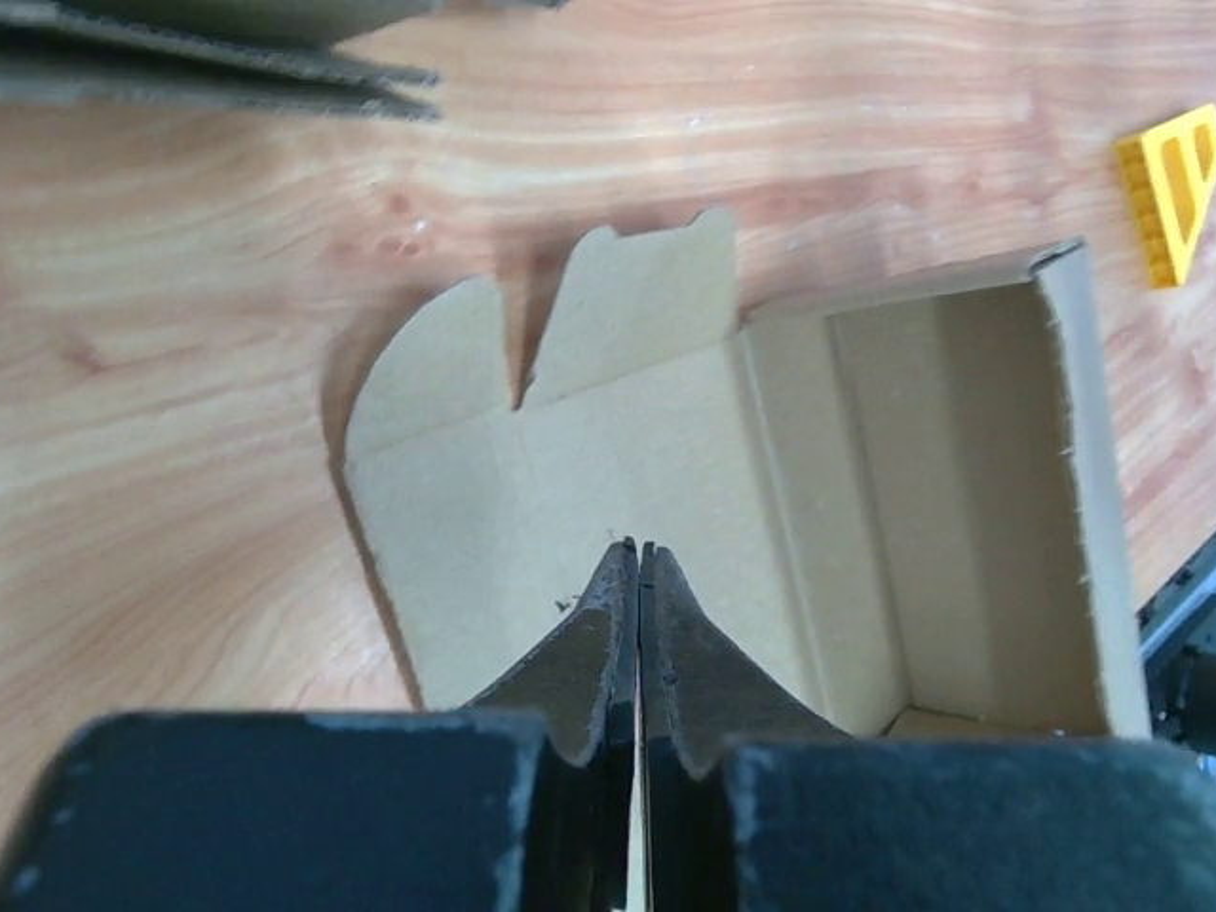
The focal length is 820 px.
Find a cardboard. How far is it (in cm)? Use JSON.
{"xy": [854, 447], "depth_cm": 28.8}
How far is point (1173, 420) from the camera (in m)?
0.527
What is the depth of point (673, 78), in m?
0.259
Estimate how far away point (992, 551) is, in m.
0.268
